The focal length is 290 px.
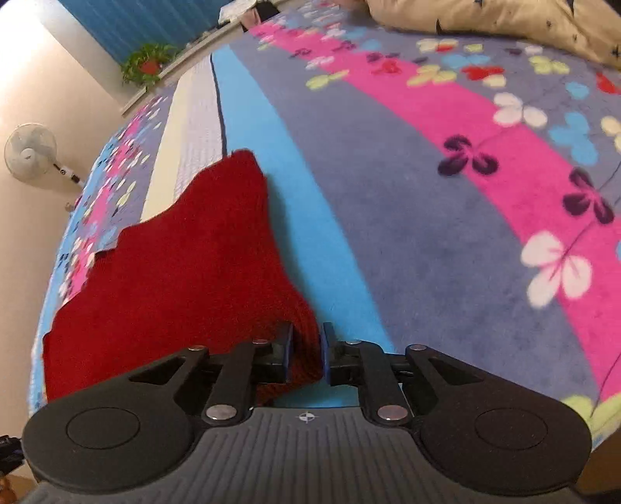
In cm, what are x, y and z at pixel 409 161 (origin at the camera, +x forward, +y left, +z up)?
(26.0, -9.9, 9.5)

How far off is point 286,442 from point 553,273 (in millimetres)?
212

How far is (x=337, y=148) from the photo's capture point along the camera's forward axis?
315 millimetres

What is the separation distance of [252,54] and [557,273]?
1.009 meters

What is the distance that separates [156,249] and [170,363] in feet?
0.859

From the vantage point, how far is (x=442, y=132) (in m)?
0.261

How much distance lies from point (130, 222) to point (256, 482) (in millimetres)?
582

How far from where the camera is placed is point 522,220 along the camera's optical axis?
0.182 metres

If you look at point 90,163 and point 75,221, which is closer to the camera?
point 75,221

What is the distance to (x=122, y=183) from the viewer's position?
67.6 centimetres

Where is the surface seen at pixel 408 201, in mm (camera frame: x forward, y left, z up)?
(238, -87, 50)

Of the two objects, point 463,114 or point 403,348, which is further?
point 463,114

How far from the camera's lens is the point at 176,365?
7.9 centimetres

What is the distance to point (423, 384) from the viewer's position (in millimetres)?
70

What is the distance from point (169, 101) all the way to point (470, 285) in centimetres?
120.5

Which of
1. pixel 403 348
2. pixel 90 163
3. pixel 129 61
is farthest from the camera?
pixel 90 163

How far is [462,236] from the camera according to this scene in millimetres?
201

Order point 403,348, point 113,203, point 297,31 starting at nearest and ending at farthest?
1. point 403,348
2. point 113,203
3. point 297,31

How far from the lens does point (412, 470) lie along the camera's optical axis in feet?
0.128

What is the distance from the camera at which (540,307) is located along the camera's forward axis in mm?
150

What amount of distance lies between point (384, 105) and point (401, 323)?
27.9 cm

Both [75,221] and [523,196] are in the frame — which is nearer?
[523,196]

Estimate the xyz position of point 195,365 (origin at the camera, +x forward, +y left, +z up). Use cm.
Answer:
(7.7, 3.3, -3.1)
